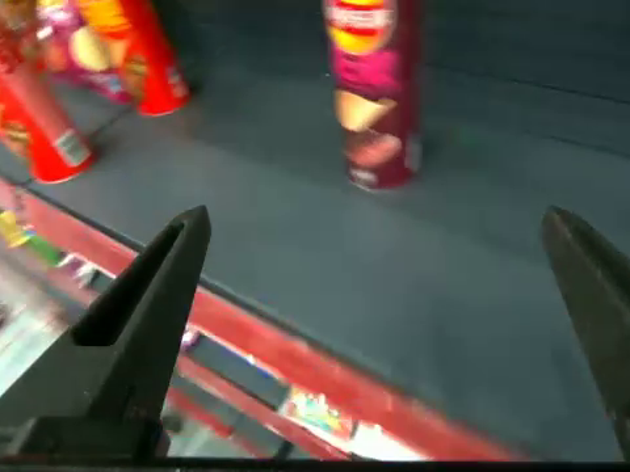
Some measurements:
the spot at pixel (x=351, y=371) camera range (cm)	29
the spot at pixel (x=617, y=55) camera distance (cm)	33
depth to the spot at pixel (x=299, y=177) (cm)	43
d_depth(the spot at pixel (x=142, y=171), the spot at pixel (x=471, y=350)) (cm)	18
